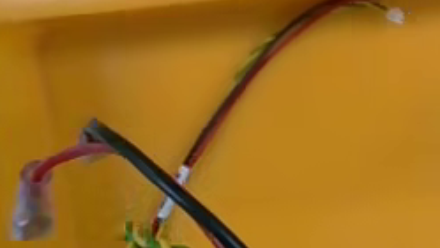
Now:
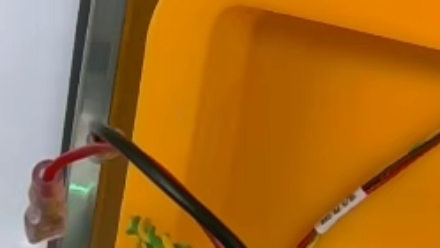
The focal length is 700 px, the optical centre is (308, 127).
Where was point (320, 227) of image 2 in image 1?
[161, 213]
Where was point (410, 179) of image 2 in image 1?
[225, 141]
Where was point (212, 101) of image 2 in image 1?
out of view
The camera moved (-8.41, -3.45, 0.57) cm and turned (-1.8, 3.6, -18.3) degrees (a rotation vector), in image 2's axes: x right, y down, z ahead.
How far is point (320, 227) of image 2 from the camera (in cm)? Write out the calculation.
Match in image 1: (161, 213)
Lens distortion: small
Corrected for the turn = (161, 213) rotated by (1.8, -3.6, 18.3) degrees = (99, 134)
Parallax in x = 99 - 320 = -221 px
Pixels from centre = 99 - 308 = -209 px
Depth = (focal length · move right - pixels from centre · move ahead) / parallax = (700 · (-8.41) - (-209) · 0.57) / (-221) = (-5887 - (-119.13)) / (-221) = -5767.87 / (-221) = 26.1 cm
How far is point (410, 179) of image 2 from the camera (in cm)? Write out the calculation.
Match in image 1: (225, 141)
Lens distortion: small
Corrected for the turn = (225, 141) rotated by (1.8, -3.6, 18.3) degrees = (184, 85)
Parallax in x = 184 - 410 = -226 px
Pixels from centre = 184 - 308 = -124 px
Depth = (focal length · move right - pixels from centre · move ahead) / parallax = (700 · (-8.41) - (-124) · 0.57) / (-226) = (-5887 - (-70.68)) / (-226) = -5816.32 / (-226) = 25.7 cm
